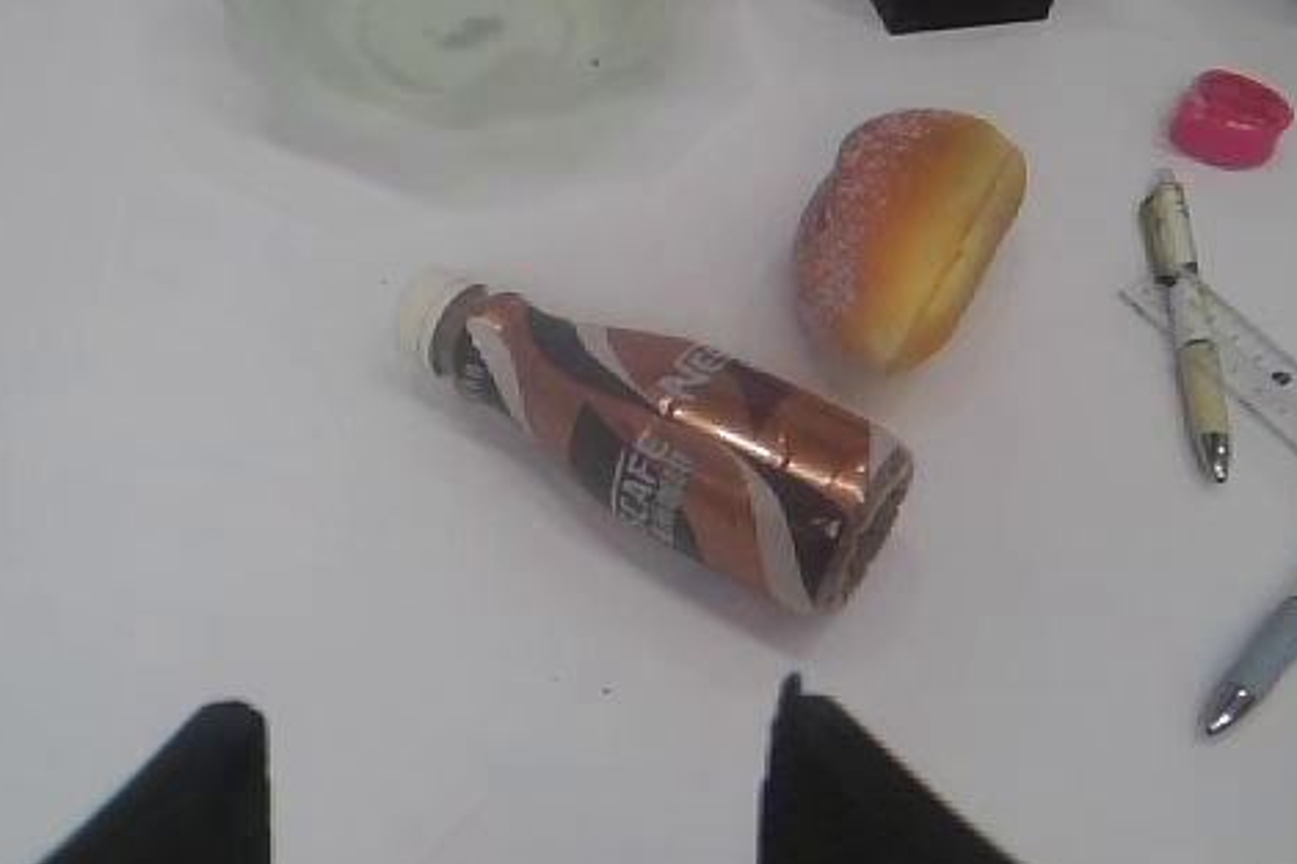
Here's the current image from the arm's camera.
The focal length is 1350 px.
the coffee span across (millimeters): 54
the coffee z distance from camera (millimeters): 381
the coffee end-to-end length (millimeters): 156
